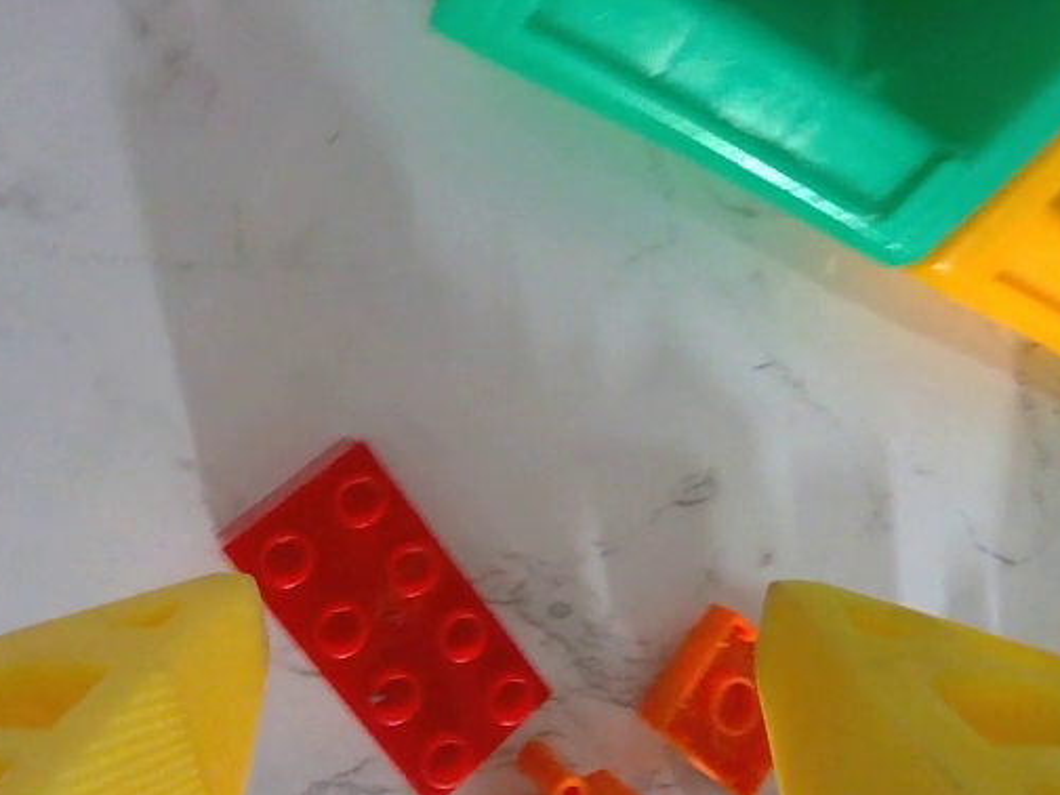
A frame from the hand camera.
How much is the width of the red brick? 30mm.
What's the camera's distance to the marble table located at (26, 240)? 149mm.
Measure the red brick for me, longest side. 64mm.
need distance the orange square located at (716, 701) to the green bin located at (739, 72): 134mm.
